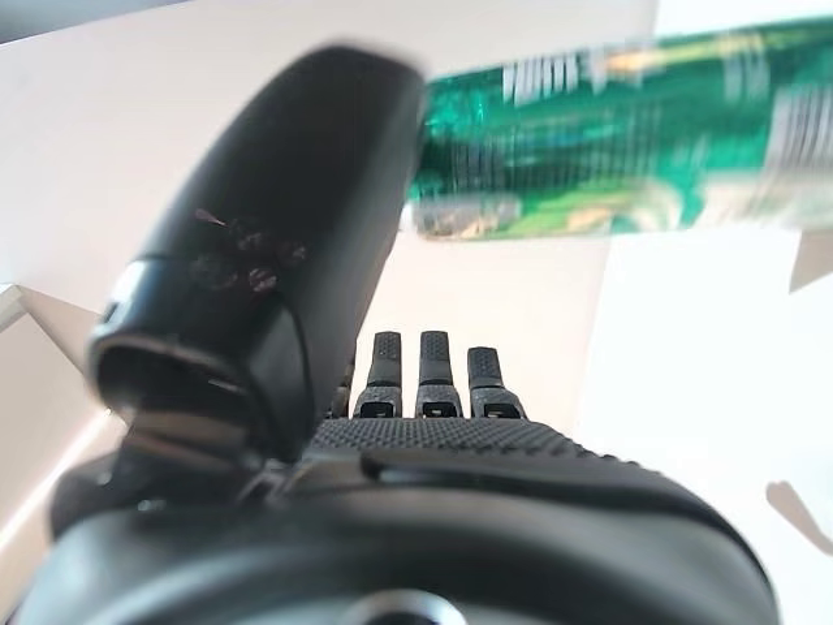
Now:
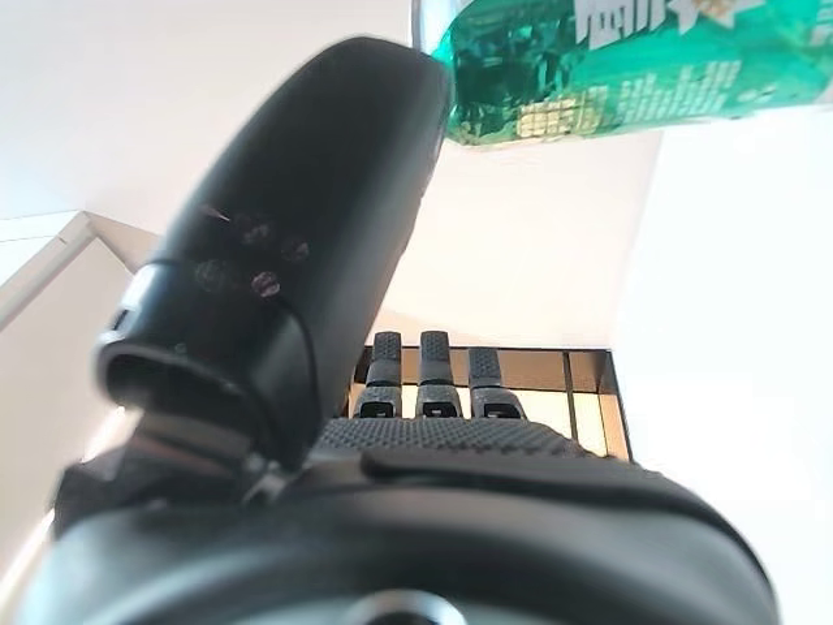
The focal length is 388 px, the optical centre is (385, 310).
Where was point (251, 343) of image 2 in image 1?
on the gripper
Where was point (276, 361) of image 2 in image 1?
on the gripper
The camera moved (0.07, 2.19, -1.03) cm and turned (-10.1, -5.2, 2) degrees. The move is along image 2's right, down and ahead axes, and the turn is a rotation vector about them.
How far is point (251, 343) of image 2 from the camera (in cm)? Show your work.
In image 1: it moves with the camera, so can't triangulate
Depth by eye ≈ 5.1 cm
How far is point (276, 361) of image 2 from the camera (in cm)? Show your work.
In image 1: it moves with the camera, so can't triangulate
Depth by eye ≈ 5.2 cm
